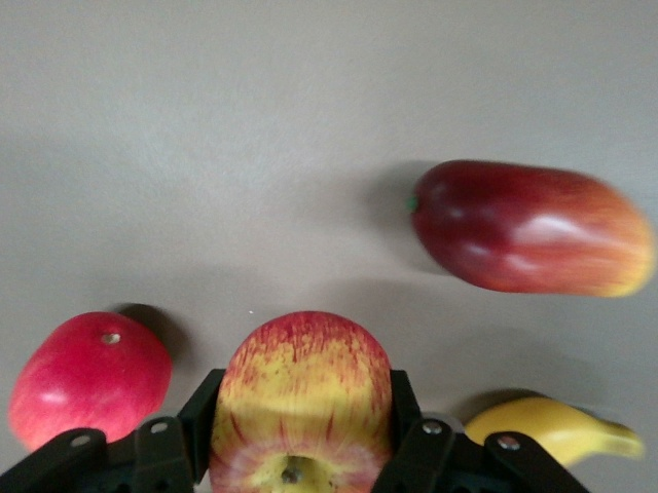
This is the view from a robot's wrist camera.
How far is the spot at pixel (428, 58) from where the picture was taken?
It's roughly 0.216 metres from the lens.
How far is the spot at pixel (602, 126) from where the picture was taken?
It's roughly 0.217 metres from the lens.
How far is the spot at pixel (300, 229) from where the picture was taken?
It's roughly 0.237 metres from the lens.
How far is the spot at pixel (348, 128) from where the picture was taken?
It's roughly 0.225 metres from the lens.
